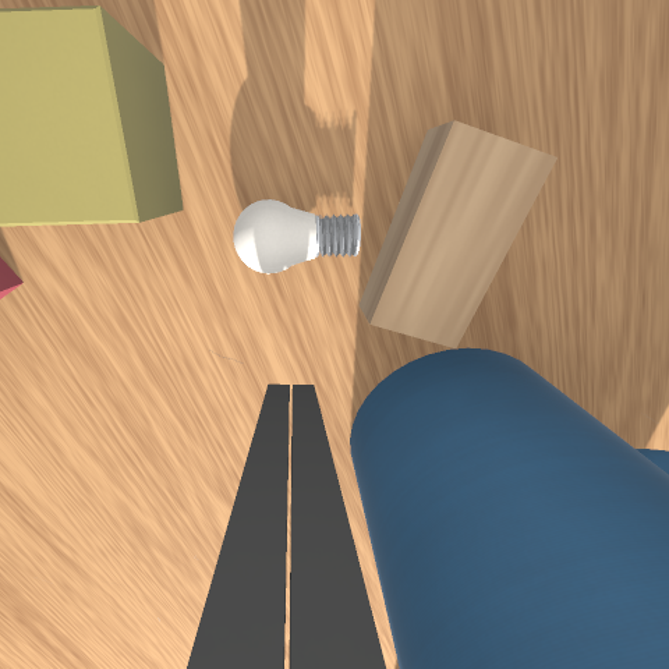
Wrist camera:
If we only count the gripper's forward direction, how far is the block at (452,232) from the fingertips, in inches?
0.6 inches
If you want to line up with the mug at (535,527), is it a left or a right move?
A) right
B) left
A
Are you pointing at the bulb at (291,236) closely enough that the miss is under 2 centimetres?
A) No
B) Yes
A
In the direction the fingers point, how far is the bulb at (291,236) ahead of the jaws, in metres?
0.015 metres
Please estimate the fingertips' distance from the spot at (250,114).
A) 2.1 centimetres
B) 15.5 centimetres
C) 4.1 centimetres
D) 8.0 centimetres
D
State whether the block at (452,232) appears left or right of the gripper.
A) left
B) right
B
